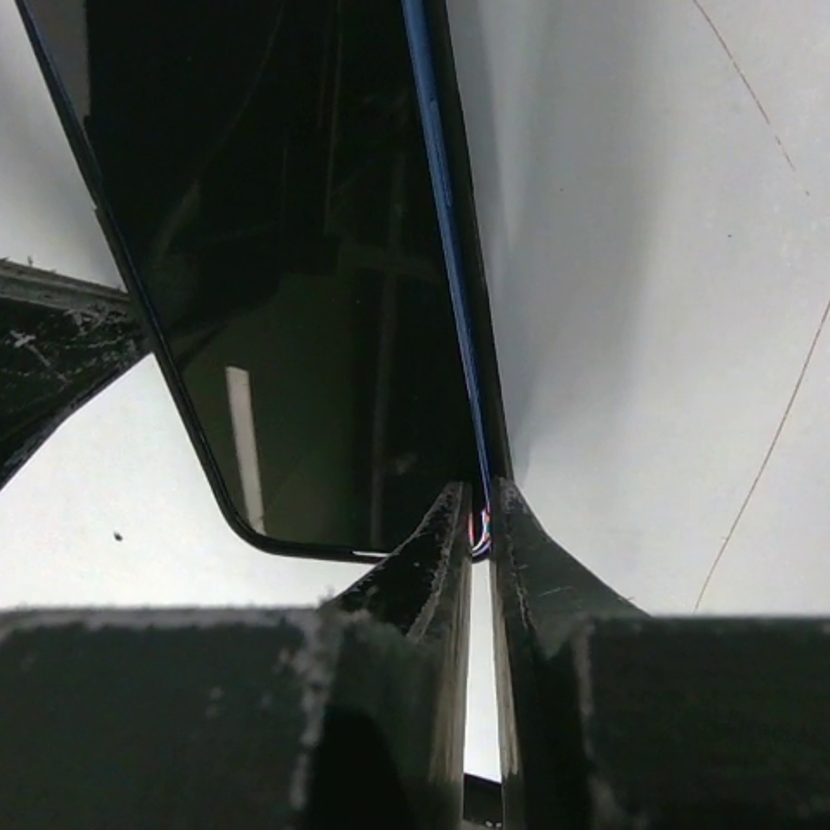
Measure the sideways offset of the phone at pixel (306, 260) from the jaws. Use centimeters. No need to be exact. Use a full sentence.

I need to move sideways to line up with the phone at pixel (306, 260), and the move is 3 cm to the left.

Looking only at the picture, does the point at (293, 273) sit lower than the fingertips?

No.

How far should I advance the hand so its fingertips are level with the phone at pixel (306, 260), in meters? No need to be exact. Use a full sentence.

Looking down the gripper's axis, the fingertips are behind the phone at pixel (306, 260) by 0.03 m.

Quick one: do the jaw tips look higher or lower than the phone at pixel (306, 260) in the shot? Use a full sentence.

In the shot, the jaw tips appear lower than the phone at pixel (306, 260).

